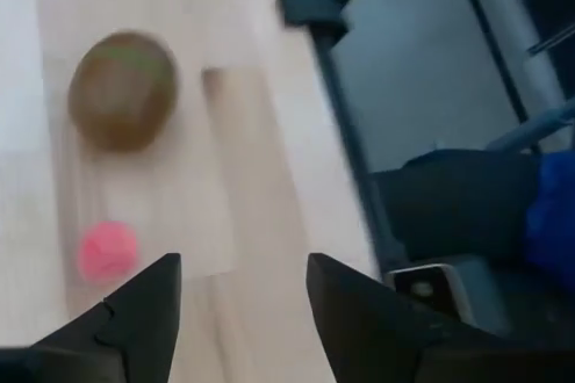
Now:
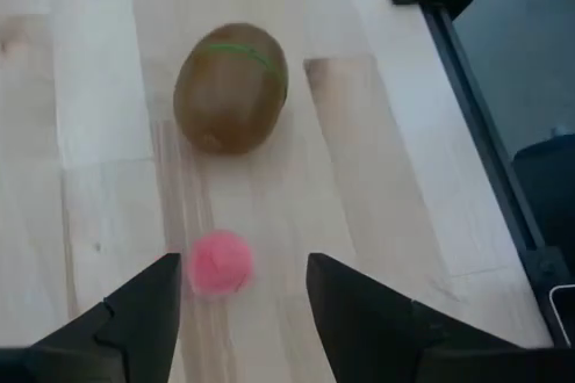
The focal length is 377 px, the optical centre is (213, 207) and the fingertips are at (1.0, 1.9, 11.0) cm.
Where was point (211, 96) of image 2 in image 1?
[105, 98]
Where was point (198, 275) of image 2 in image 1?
[86, 262]
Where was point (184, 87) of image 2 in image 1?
[79, 87]
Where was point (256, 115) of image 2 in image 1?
[143, 117]
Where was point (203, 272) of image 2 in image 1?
[93, 259]
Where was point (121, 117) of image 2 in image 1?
[18, 110]
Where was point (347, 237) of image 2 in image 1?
[228, 230]
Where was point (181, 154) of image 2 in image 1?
[77, 148]
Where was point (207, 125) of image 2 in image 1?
[99, 125]
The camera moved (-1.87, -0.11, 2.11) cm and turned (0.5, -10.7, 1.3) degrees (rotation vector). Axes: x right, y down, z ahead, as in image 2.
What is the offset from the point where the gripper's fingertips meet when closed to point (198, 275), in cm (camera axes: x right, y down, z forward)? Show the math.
Same point in image 1: (86, 262)
Lens distortion: small
Without the rotation = (86, 262) rotated by (-0.5, 10.7, -1.3) degrees = (162, 265)
Disparity in x = 162 - 198 = -36 px
Pixels from centre = 162 - 213 = -51 px
Depth = (focal length × move right - pixels from centre × move ahead) / disparity = (377 × (-1.87) - (-51) × 2.11) / (-36) = (-704.99 - (-107.61)) / (-36) = -597.38 / (-36) = 16.6 cm
Right of the camera = (x - centre x) × depth / focal length = (198 - 213) × 16.6 / 377 = -0.7 cm
Down from the camera = (y - centre y) × depth / focal length = (275 - 207) × 16.6 / 377 = 3.0 cm
From the fingertips = (right, down, depth) - fingertips = (-0.7, 3.0, 16.6) - (1.0, 1.9, 11.0) = (-1.7, 1.1, 5.6) cm
If I closed now, would that point be between the fingertips? no
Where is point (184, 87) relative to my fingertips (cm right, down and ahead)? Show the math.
Same point in image 1: (79, 87)
Lens distortion: small
Without the rotation = (79, 87) rotated by (-0.5, 10.7, -1.3) degrees = (152, 98)
Disparity in x = 152 - 184 = -32 px
Pixels from centre = 152 - 213 = -61 px
Depth = (focal length × move right - pixels from centre × move ahead) / disparity = (377 × (-1.87) - (-61) × 2.11) / (-32) = (-704.99 - (-128.71)) / (-32) = -576.28 / (-32) = 18.0 cm
Right of the camera = (x - centre x) × depth / focal length = (184 - 213) × 18.0 / 377 = -1.4 cm
Down from the camera = (y - centre y) × depth / focal length = (87 - 207) × 18.0 / 377 = -5.7 cm
From the fingertips = (right, down, depth) - fingertips = (-1.4, -5.7, 18.0) - (1.0, 1.9, 11.0) = (-2.4, -7.6, 7.0) cm
If I closed now, would that point be between the fingertips? no
